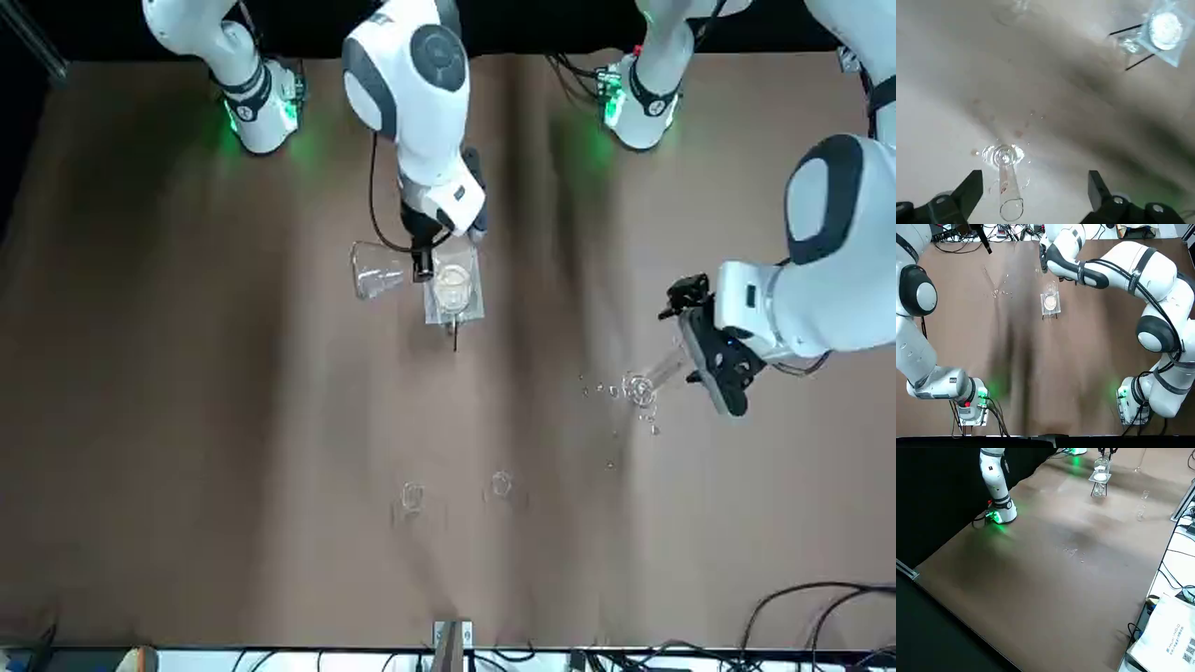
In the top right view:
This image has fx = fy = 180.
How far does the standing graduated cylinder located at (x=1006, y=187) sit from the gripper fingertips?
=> 14.6 cm
